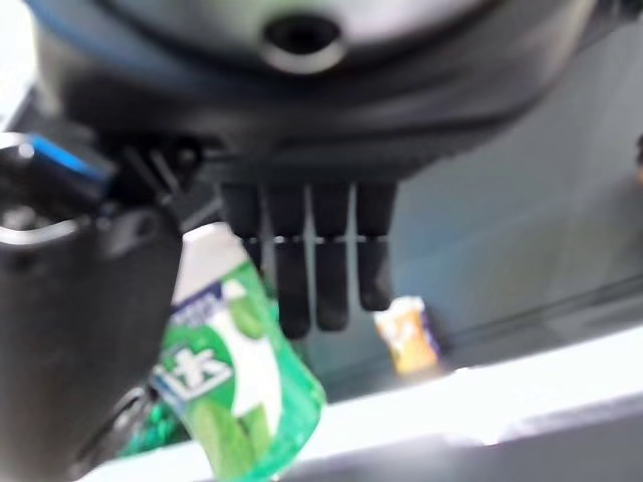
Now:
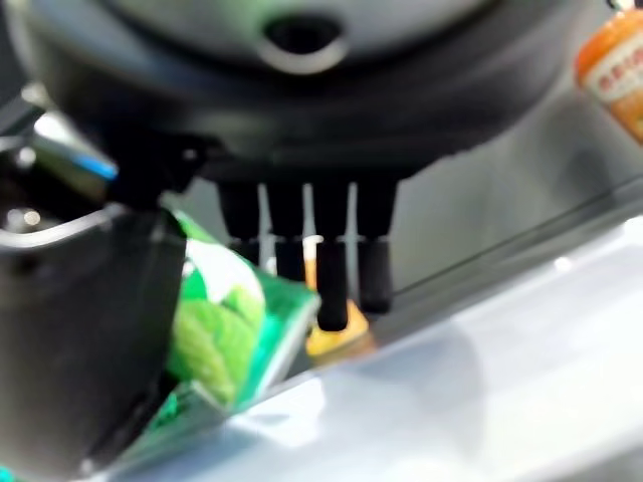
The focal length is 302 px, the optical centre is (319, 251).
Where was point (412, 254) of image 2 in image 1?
[476, 300]
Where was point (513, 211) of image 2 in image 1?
[581, 270]
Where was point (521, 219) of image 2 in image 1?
[589, 278]
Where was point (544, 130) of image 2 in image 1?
[623, 193]
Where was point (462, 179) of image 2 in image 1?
[531, 237]
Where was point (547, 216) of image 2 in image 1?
[616, 277]
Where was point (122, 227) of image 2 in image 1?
on the gripper
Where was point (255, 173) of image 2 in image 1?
on the gripper
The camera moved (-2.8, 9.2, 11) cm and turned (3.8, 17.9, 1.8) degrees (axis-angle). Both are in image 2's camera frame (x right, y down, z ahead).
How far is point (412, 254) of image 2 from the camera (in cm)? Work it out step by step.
Match in image 1: (476, 300)
Lens distortion: small
Corrected for the turn = (476, 300) rotated by (-3.8, -17.9, -1.8) degrees = (373, 312)
Parallax in y = 312 − 254 = 58 px
Pixels from centre = 312 − 251 = 61 px
Depth = (focal length × move down − pixels from centre × move ahead) / parallax = (302 × 9.2 − 61 × 11) / 58 = (2778.4 − 671) / 58 = 2107.4 / 58 = 36.3 cm
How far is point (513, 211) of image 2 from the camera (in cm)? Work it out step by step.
Match in image 1: (581, 270)
Lens distortion: small
Corrected for the turn = (581, 270) rotated by (-3.8, -17.9, -1.8) degrees = (449, 280)
Parallax in y = 280 − 211 = 69 px
Pixels from centre = 280 − 251 = 29 px
Depth = (focal length × move down − pixels from centre × move ahead) / parallax = (302 × 9.2 − 29 × 11) / 69 = (2778.4 − 319) / 69 = 2459.4 / 69 = 35.6 cm
